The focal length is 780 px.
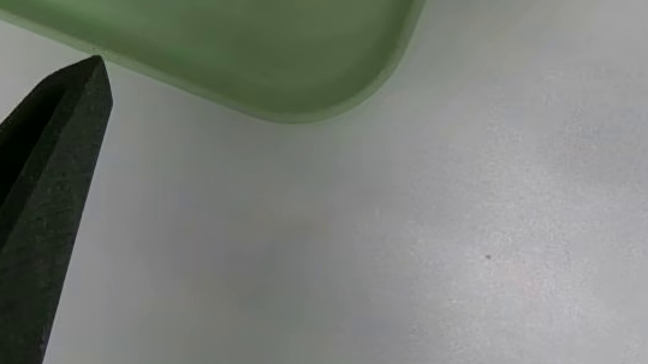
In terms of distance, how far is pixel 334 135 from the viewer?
0.775 ft

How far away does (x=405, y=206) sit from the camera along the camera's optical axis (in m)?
0.240

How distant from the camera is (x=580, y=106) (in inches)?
8.95

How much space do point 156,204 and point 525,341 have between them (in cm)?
12.3

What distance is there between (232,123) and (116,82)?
1.50 inches

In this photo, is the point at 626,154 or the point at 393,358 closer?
the point at 626,154

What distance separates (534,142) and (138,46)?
0.122 metres

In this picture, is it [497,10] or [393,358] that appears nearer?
[497,10]

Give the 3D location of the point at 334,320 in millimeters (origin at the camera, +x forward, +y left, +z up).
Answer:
(251, -4, -43)

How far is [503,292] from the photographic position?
244 mm

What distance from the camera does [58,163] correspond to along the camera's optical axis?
0.324 feet

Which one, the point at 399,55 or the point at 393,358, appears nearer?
the point at 399,55

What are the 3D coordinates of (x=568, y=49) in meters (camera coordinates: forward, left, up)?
(0.224, -0.071, 0.039)

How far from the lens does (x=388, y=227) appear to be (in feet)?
0.794

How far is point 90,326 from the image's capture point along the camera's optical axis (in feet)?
0.851

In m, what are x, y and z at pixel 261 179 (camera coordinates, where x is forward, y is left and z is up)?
(0.242, 0.019, 0.001)

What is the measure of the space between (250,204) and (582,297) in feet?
0.348

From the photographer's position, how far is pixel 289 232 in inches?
9.66

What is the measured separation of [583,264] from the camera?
23.9 cm

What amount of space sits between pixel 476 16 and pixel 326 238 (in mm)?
82

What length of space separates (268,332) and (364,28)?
0.101m
